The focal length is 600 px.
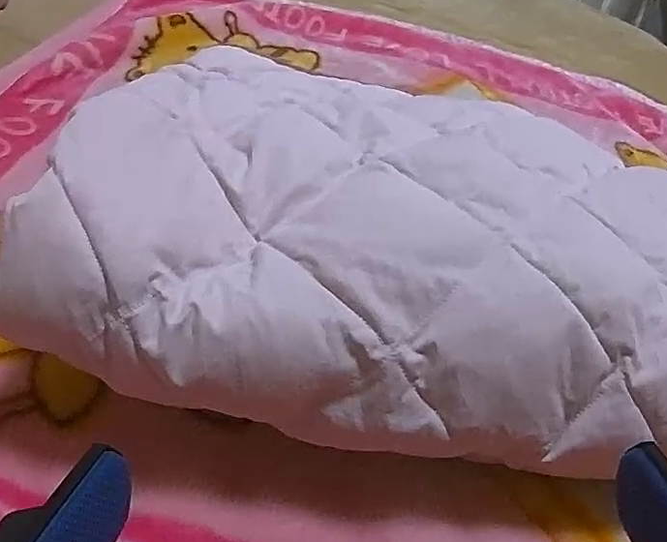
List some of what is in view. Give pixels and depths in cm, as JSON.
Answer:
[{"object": "coat", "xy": [449, 273], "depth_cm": 23.9}]

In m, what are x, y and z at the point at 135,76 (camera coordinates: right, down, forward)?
(-0.210, -0.204, 0.581)

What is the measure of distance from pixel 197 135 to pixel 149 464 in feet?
0.511

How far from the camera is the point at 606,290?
24.6cm

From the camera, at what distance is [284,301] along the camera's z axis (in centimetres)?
22.4

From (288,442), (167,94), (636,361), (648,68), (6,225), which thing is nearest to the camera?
(6,225)

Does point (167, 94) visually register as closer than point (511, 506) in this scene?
No

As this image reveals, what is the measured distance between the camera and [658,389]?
233 mm

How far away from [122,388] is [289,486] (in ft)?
0.278

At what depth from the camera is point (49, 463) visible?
0.767 ft

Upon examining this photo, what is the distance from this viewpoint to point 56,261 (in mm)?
206

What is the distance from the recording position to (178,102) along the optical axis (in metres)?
0.303

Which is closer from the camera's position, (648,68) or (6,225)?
(6,225)

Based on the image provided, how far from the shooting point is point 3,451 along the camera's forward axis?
9.13 inches

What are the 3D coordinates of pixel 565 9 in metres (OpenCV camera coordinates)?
(0.650, -0.753, 1.494)

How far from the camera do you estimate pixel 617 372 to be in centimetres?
23.5

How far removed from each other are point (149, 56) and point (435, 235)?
0.499m

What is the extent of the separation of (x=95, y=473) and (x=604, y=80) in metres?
0.975
